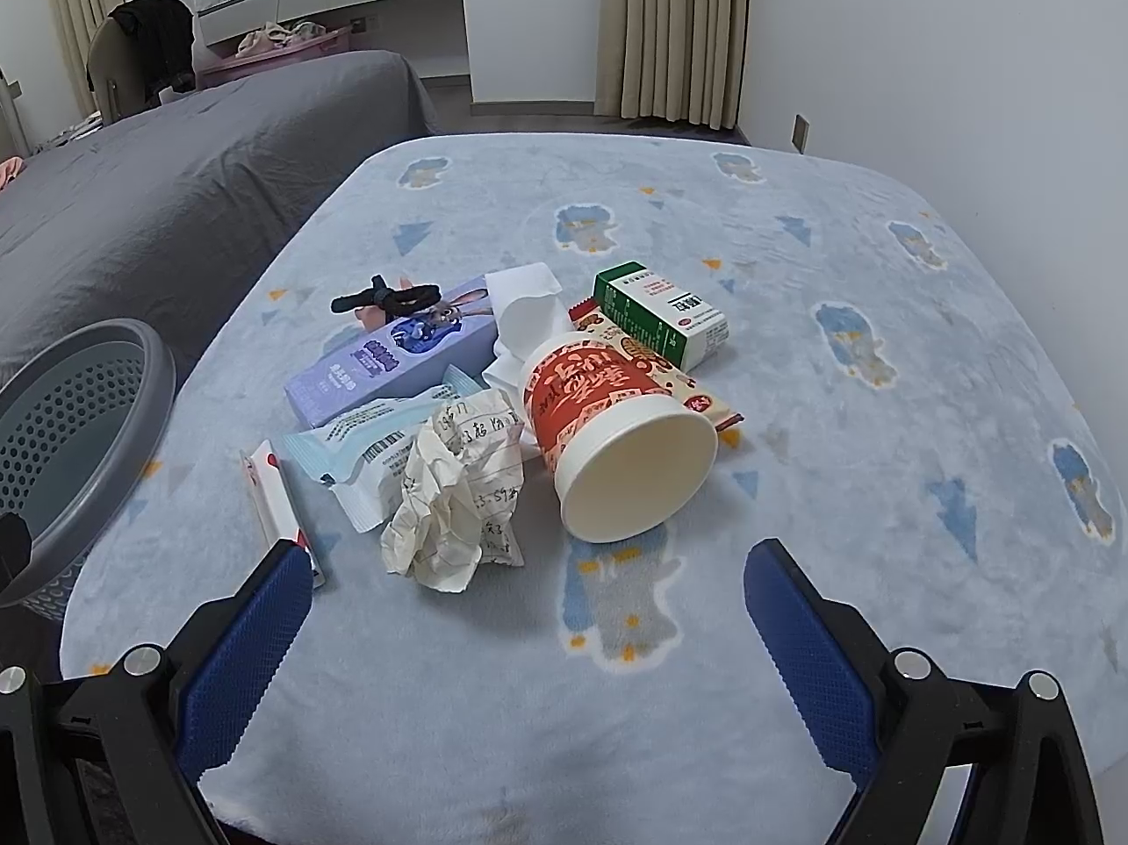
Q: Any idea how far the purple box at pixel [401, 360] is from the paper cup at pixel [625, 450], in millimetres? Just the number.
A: 136
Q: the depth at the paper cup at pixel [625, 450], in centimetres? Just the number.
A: 20.4
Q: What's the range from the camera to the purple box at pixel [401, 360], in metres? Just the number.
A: 0.280
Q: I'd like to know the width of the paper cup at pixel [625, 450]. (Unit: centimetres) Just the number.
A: 6.0
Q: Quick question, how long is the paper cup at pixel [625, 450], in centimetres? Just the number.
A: 9.2
